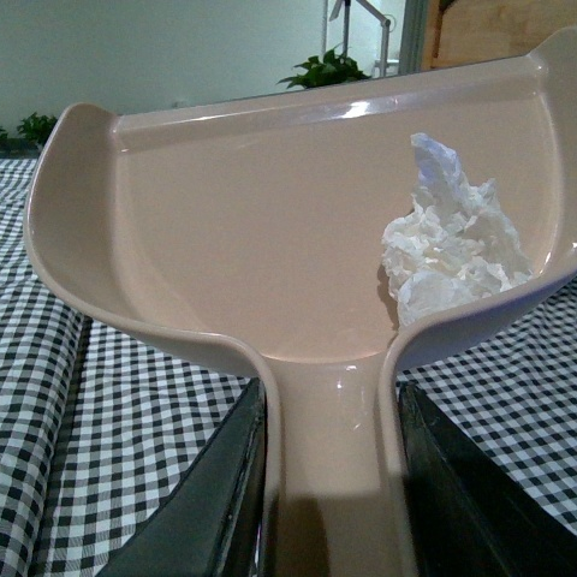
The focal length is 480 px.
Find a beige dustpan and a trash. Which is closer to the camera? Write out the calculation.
Beige dustpan: pixel (242, 216), depth ≈ 19.7 cm
Trash: pixel (451, 247), depth ≈ 15.4 cm
Comparison: 15.4 < 19.7
Closer: trash
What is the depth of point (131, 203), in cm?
20.9
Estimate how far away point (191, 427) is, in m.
0.518
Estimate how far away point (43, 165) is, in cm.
18.1
